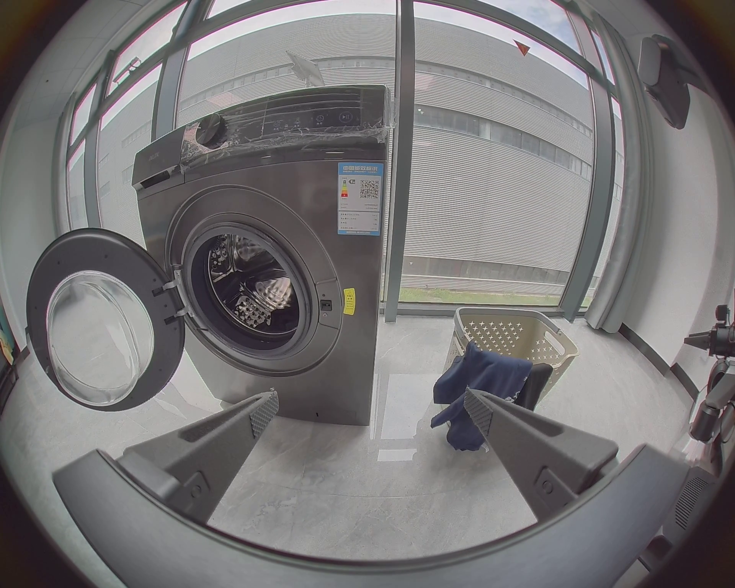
The distance from the camera to the spot at (390, 247) comes out to 95.8 centimeters.
The spot at (379, 429) appears at a camera distance of 57.6 centimeters.
From the camera's viewpoint, the closer of the spot at (190, 248) and the spot at (377, 144) is the spot at (377, 144).
